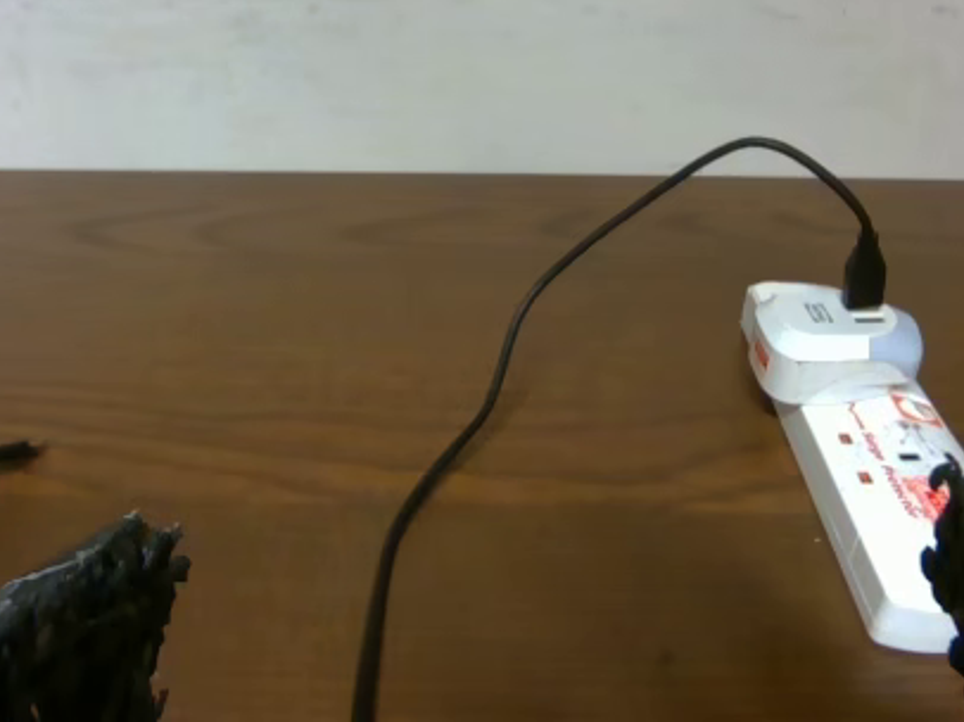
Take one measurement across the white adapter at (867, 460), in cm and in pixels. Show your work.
Actual span ≈ 6.3 cm
Endpoints: (809, 486), (946, 426)
Apparent span = √((946 − 809)² + (486 − 426)²) = 150 px
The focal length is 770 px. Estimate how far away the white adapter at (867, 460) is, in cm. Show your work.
Depth = focal length × actual span ÷ apparent span = 770 × 6.3 ÷ 150 = 32.3 cm
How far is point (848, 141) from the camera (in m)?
0.595
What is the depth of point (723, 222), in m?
0.545
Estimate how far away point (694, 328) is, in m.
0.433
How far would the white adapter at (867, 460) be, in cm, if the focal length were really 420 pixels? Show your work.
Depth = focal length × actual span ÷ apparent span = 420 × 6.3 ÷ 150 = 17.6 cm
